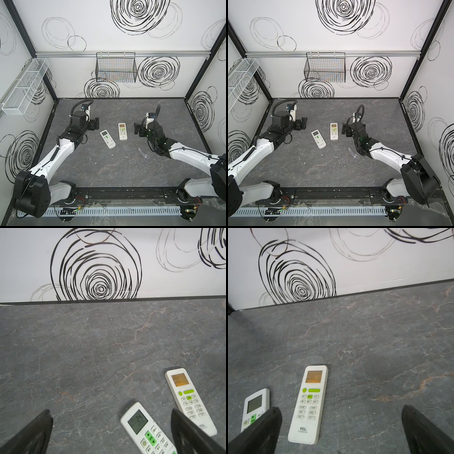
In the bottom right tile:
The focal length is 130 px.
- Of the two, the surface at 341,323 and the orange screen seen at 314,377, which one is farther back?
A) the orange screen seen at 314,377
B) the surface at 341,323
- B
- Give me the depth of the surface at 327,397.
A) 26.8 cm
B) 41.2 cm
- A
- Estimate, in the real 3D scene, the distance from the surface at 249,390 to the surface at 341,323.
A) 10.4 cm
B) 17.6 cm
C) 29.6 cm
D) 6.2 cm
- C
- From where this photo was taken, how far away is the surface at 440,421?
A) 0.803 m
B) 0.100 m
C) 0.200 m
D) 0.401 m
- C
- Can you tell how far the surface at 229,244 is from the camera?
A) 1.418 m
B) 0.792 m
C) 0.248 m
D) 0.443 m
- D
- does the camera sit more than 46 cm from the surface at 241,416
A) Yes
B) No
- B
